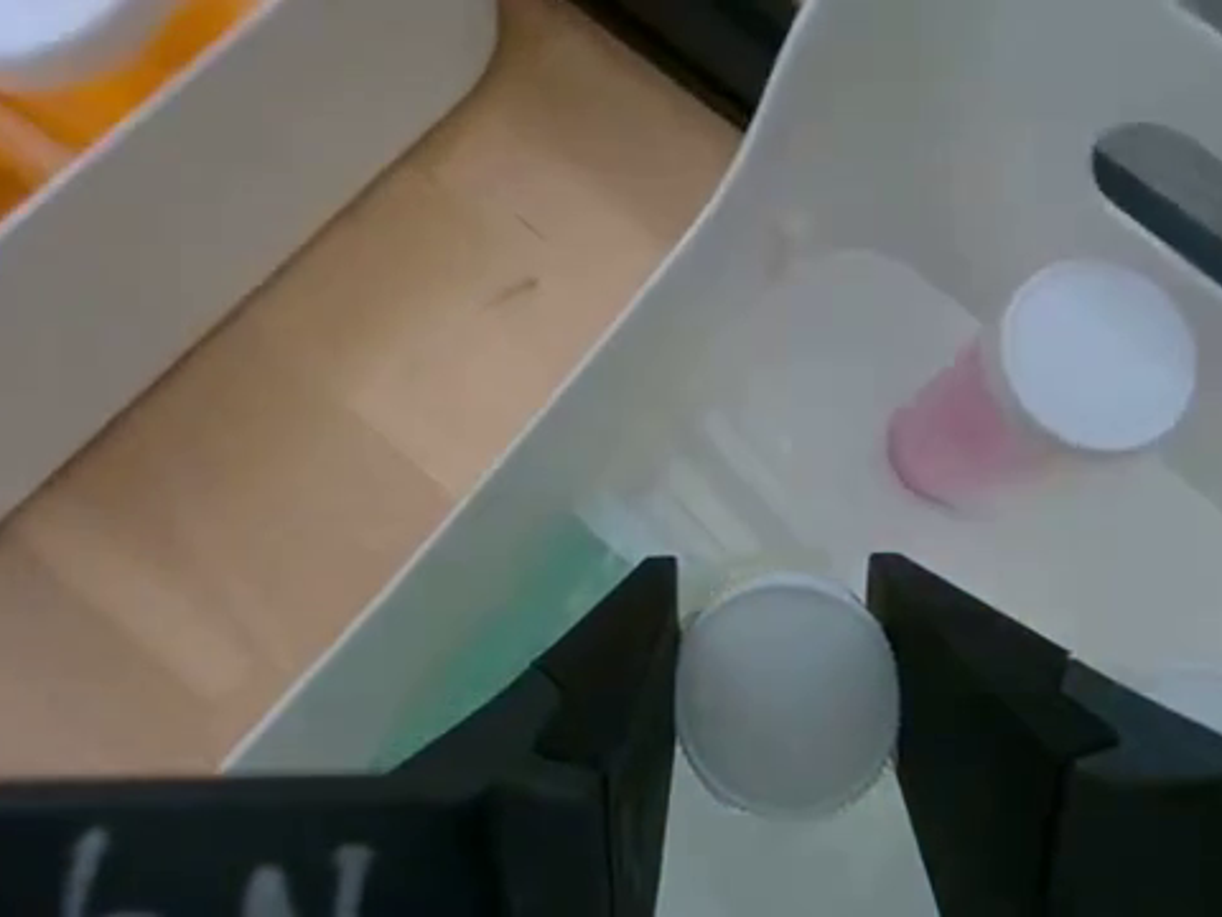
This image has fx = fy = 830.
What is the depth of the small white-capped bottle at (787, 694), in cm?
8.9
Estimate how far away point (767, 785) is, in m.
0.089
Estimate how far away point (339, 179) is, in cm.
16.6
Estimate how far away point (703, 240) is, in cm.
12.9
